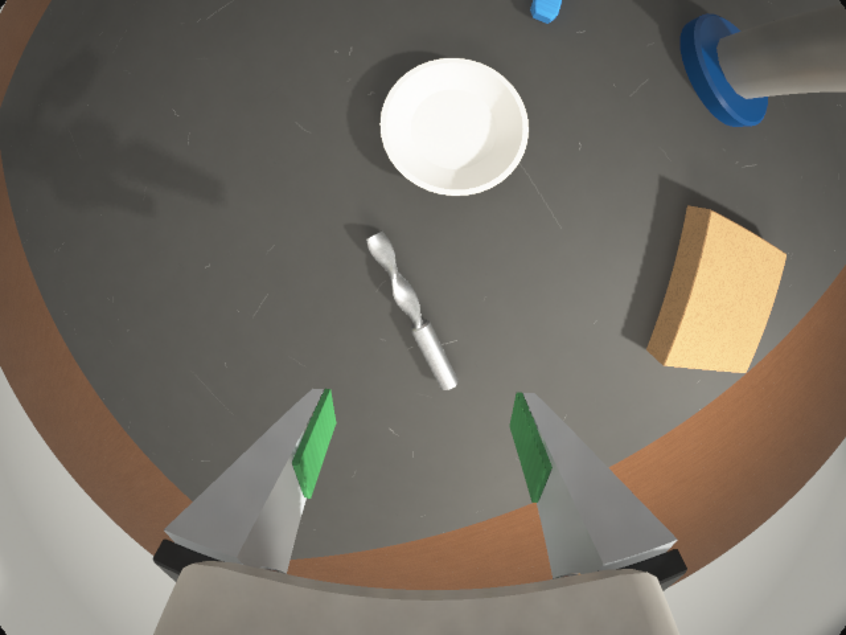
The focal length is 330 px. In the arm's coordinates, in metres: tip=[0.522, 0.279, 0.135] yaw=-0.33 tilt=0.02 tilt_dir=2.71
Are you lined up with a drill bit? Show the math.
Drill bit: pixel (411, 307)
Going straight down, the gripper lands at: (429, 293)
Error right in the picture ≈ -0.010 m
Error up in the picture ≈ -0.005 m
Picture right, in the arm's axes = (cos(yaw), sin(yaw)) = (cos(-0.33), sin(-0.33)) = (0.946, -0.324)
Picture up, in the arm's axes = (-sin(yaw), cos(yaw)) = (0.324, 0.946)
Move = error right × picture right + error up × picture up = -0.010 × (0.946, -0.324) + (-0.005) × (0.324, 0.946) = (-0.011, -0.001) m
Goal = tip + move = (0.522, 0.279) + (-0.011, -0.001) = (0.511, 0.278) m
Distance to move = √((-0.011)² + (-0.001)²) = 0.011 m
Lined up (within 0.02 m)? 0.011 < 0.02, so yes
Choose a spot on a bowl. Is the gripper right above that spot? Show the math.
Bowl: pixel (454, 126)
Going straight down, the gripper lands at: (429, 293)
Error right in the picture ≈ 0.012 m
Error up in the picture ≈ 0.098 m
Picture right, in the arm's axes = (cos(yaw), sin(yaw)) = (cos(-0.33), sin(-0.33)) = (0.946, -0.324)
Picture up, in the arm's axes = (-sin(yaw), cos(yaw)) = (0.324, 0.946)
Move = error right × picture right + error up × picture up = 0.012 × (0.946, -0.324) + 0.098 × (0.324, 0.946) = (0.043, 0.089) m
Goal = tip + move = (0.522, 0.279) + (0.043, 0.089) = (0.565, 0.368) m
Distance to move = √(0.043² + 0.089²) = 0.099 m
Lined up (within 0.02 m)? 0.099 ≥ 0.02, so no
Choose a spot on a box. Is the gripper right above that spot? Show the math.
Box: pixel (717, 295)
Going straight down, the gripper lands at: (429, 293)
Error right in the picture ≈ 0.200 m
Error up in the picture ≈ 0.017 m
Picture right, in the arm's axes = (cos(yaw), sin(yaw)) = (cos(-0.33), sin(-0.33)) = (0.946, -0.324)
Picture up, in the arm's axes = (-sin(yaw), cos(yaw)) = (0.324, 0.946)
Move = error right × picture right + error up × picture up = 0.200 × (0.946, -0.324) + 0.017 × (0.324, 0.946) = (0.195, -0.049) m
Goal = tip + move = (0.522, 0.279) + (0.195, -0.049) = (0.717, 0.230) m
Distance to move = √(0.195² + (-0.049)²) = 0.201 m
Lined up (within 0.02 m)? 0.201 ≥ 0.02, so no
